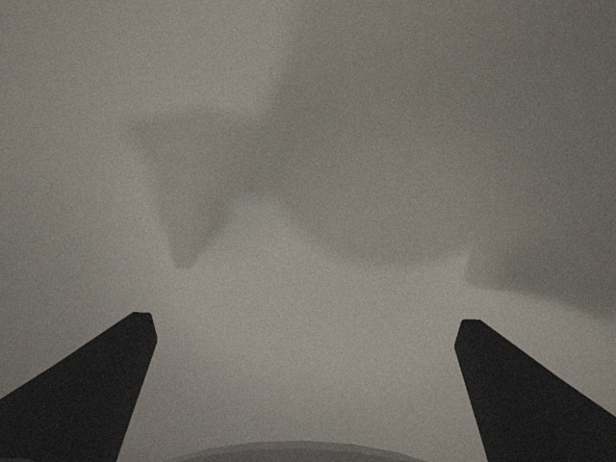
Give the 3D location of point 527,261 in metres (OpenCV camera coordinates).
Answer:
(0.058, 0.008, 0.101)

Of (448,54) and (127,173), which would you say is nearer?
(448,54)

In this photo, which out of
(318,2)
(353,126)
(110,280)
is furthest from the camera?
(110,280)

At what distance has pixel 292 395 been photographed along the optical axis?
0.14 m

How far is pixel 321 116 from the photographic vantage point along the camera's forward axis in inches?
3.60

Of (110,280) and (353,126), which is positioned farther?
(110,280)

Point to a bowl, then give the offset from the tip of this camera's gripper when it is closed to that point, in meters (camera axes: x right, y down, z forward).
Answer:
(309,207), offset (0.001, -0.033, 0.002)

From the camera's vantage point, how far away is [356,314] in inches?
4.81

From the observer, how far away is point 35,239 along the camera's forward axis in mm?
97

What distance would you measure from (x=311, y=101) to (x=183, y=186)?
40 mm

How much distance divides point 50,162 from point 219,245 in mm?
45

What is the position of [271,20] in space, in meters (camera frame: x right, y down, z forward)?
(-0.007, -0.040, 0.072)

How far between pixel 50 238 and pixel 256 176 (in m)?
0.06

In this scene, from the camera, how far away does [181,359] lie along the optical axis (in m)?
0.13

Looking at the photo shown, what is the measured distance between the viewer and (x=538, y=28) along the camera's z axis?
6.3 centimetres

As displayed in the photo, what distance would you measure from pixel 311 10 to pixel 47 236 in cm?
8.4

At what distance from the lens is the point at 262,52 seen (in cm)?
7.9

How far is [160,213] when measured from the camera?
105 millimetres
